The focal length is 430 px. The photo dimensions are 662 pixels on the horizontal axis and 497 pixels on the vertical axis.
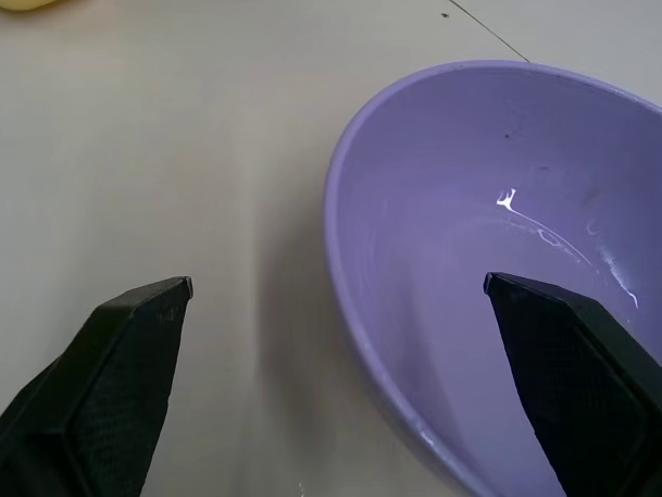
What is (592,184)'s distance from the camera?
0.525ft

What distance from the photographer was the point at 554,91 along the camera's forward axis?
0.143m

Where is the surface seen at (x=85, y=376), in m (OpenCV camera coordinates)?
(-0.035, 0.018, 0.059)

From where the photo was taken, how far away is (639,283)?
0.160m

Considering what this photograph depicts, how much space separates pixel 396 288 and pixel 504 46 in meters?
0.185

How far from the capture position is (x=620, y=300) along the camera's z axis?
16.2 centimetres

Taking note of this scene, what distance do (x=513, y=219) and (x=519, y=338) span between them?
91 mm

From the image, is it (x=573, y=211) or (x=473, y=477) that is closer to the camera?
(x=473, y=477)

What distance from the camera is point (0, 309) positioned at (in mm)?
126

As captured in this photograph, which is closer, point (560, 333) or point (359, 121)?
point (560, 333)

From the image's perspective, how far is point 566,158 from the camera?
157 millimetres

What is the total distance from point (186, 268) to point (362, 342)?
83mm

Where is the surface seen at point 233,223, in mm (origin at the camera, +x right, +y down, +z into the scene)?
(-35, -9, 155)

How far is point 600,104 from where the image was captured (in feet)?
0.473

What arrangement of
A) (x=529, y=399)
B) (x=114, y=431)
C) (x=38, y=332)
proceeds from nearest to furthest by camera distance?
(x=114, y=431) < (x=529, y=399) < (x=38, y=332)

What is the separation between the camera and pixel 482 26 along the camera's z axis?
0.256 m

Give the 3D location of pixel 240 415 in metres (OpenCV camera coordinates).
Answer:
(-0.026, 0.048, 0.120)

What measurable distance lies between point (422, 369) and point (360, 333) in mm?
57

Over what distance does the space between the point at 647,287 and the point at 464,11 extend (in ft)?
0.633

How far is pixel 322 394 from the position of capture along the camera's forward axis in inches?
4.97

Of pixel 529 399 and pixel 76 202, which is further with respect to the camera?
pixel 76 202

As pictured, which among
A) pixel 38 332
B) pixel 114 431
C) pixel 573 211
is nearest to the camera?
pixel 114 431

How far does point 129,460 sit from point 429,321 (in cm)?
9.7
